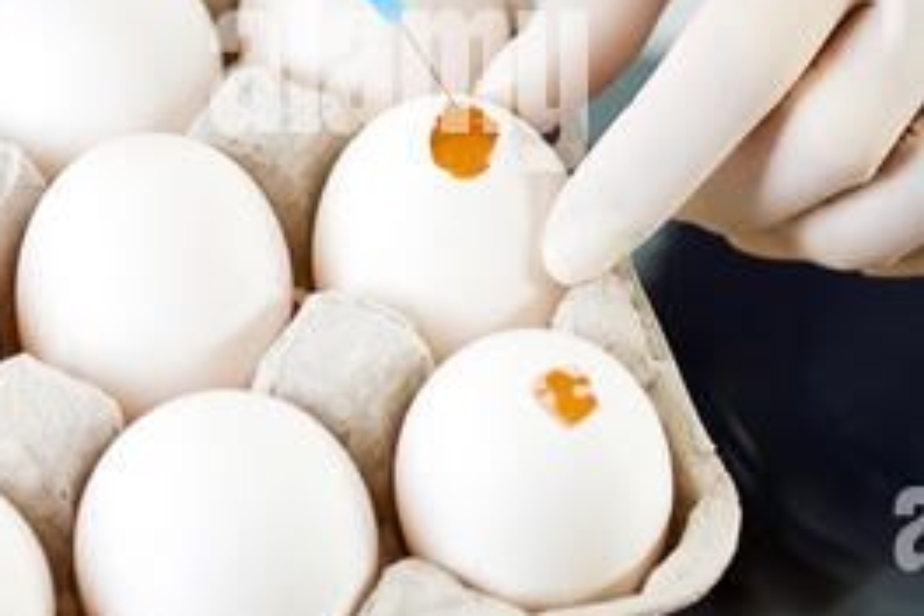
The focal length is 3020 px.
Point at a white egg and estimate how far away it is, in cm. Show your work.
Pixel: (225, 537)
Edges: (75, 547), (376, 526)
Apparent size = √((376 − 75)² + (547 − 526)²) = 302 px
True size ≈ 4.4 cm
Distance from the camera = focal length × true size / apparent size = 3020 × 4.4 / 302 = 44.0 cm
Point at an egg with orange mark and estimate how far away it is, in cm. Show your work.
Pixel: (537, 470)
Edges: (432, 376), (645, 575)
Apparent size = √((645 − 432)² + (575 − 376)²) = 291 px
True size ≈ 4.3 cm
Distance from the camera = focal length × true size / apparent size = 3020 × 4.3 / 291 = 44.6 cm
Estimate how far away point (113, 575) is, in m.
0.44
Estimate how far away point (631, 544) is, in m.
0.45
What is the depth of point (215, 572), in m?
0.43
